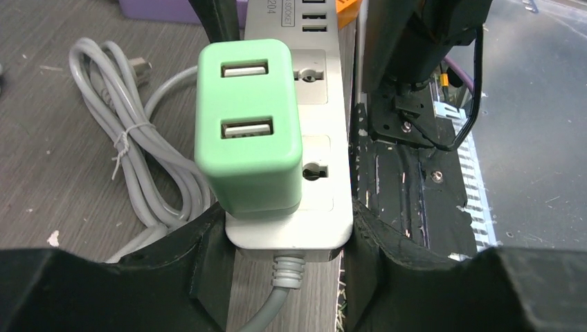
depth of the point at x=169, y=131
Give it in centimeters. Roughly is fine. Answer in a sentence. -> The point at x=169, y=131 is at a depth of 24 cm.
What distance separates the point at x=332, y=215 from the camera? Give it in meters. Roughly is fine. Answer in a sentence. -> The point at x=332, y=215 appears at a camera distance of 0.11 m.
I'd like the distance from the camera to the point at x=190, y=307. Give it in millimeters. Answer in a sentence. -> The range from the camera to the point at x=190, y=307 is 77 mm.
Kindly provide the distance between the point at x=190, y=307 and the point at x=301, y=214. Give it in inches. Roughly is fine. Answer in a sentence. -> The real-world distance between the point at x=190, y=307 and the point at x=301, y=214 is approximately 2 in.
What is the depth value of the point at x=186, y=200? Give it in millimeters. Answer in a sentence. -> The point at x=186, y=200 is at a depth of 214 mm.
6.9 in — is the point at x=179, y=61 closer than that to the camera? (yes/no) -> no
